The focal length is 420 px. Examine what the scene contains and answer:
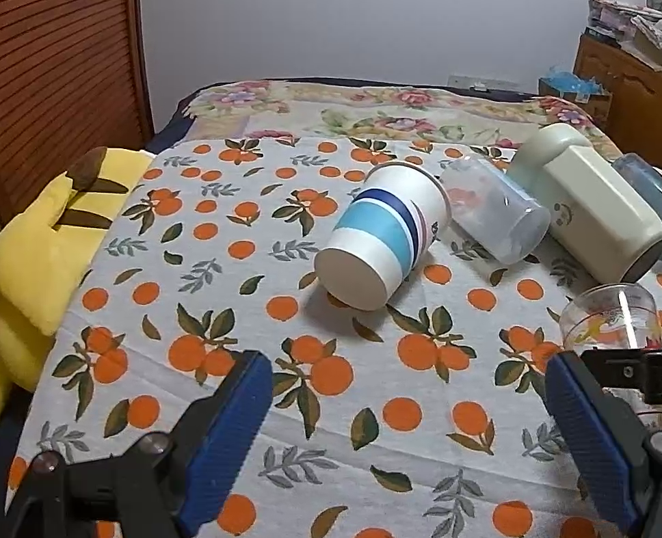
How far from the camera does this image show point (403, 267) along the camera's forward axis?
9.92 inches

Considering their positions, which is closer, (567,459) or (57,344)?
(567,459)

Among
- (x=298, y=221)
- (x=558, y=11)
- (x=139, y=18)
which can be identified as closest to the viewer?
(x=298, y=221)

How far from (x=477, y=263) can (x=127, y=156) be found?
0.531 meters

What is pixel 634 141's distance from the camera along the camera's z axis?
150.6 cm

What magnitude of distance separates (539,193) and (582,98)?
5.996ft

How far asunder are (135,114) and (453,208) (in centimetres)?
112.3

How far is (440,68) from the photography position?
202.3cm

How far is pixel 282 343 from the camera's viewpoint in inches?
9.82

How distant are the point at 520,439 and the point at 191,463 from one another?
0.605ft

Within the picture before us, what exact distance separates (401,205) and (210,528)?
0.212 m

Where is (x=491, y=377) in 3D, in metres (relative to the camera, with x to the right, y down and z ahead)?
(0.092, 0.066, 0.230)

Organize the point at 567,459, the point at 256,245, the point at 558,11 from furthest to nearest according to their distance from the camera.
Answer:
the point at 558,11, the point at 256,245, the point at 567,459

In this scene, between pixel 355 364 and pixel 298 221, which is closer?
pixel 355 364

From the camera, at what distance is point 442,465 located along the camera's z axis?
0.191 metres

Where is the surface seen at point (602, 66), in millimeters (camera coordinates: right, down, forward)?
(1379, -1066, 1665)

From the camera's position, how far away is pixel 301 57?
198.0 cm

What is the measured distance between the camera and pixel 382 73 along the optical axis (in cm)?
204.8

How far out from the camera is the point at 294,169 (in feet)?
1.312

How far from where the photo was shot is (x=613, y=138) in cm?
166.6

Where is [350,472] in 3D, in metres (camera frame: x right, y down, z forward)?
(0.006, 0.100, 0.191)

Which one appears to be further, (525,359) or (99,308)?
(99,308)

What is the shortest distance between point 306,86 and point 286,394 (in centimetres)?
128.4
